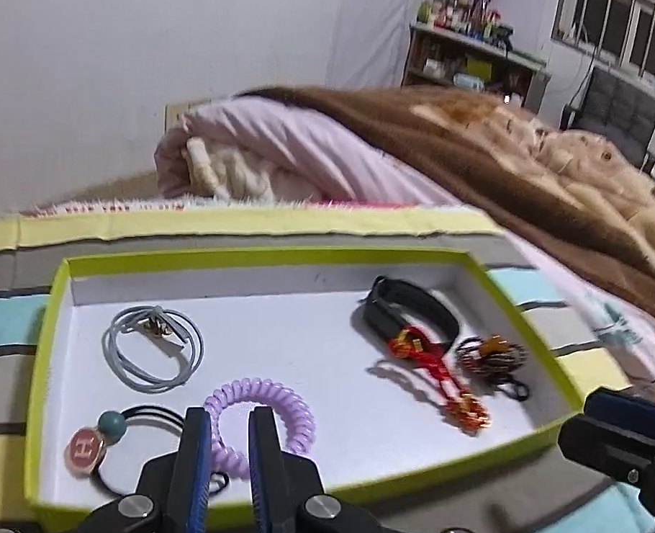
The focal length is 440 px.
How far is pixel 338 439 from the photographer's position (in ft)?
0.667

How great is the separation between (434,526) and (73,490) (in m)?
0.163

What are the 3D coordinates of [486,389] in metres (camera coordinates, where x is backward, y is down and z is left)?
(-0.256, 0.073, -0.102)

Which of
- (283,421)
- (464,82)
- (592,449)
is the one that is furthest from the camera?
(464,82)

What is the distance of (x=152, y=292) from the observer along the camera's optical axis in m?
0.249

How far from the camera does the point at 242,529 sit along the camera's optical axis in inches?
6.14

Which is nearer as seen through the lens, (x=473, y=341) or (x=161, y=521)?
(x=161, y=521)

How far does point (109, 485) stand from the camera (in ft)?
0.497

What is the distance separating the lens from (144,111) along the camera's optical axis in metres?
1.212

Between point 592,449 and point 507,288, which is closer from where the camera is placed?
point 592,449

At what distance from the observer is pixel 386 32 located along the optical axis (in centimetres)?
202.1

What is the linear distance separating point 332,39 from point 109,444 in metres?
1.909

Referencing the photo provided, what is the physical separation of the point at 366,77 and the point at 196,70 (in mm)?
1048

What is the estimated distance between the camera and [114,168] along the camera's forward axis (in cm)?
122.6

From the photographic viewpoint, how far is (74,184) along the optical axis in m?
1.132

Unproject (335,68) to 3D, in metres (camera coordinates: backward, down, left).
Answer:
(-1.857, -0.889, -0.071)

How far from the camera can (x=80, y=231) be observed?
11.57 inches

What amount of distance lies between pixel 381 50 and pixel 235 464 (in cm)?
226.0

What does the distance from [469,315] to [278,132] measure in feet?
1.268

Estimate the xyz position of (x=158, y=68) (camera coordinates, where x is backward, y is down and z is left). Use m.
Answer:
(-1.176, -0.615, 0.479)

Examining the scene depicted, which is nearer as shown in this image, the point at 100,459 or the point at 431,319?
the point at 100,459

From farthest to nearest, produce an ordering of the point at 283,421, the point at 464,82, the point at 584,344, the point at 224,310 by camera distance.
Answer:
the point at 464,82
the point at 584,344
the point at 224,310
the point at 283,421

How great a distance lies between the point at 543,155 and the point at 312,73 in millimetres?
1099
